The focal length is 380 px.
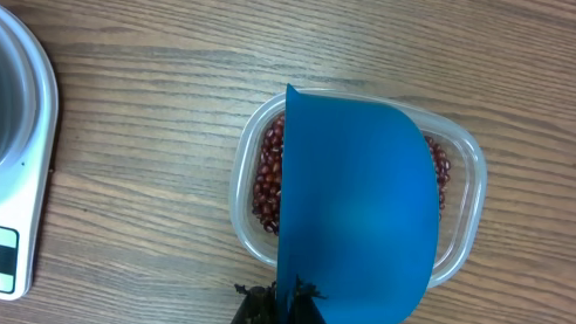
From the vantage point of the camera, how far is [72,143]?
299 millimetres

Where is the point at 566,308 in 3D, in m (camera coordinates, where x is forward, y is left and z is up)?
(0.330, -0.247, -0.130)

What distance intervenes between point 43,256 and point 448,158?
1.057 feet

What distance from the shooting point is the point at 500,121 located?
314 mm

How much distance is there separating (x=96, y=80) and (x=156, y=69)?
4.7 cm

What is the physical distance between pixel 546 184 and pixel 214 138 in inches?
11.09

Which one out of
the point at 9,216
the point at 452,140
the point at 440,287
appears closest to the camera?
the point at 452,140

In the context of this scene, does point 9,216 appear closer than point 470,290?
Yes

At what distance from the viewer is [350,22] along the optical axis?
0.992ft

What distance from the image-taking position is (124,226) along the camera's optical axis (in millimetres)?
306

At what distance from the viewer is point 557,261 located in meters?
0.327

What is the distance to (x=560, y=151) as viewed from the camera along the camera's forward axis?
1.046 ft

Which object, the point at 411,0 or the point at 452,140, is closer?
the point at 452,140

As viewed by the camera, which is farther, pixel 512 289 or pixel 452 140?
pixel 512 289

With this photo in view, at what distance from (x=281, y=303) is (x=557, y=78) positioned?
339mm

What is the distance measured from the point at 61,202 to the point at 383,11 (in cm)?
30.0

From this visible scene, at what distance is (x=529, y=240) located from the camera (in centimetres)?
32.4

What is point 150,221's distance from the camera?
307 millimetres

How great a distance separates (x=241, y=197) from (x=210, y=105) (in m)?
0.100

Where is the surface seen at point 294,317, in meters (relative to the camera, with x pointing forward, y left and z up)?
(0.075, -0.001, -0.031)

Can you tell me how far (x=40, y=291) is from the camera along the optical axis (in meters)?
0.307

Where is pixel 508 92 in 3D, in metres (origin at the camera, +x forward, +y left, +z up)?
(0.313, -0.183, 0.057)

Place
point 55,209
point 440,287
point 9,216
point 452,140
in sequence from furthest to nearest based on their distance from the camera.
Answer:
point 440,287 > point 55,209 > point 9,216 > point 452,140
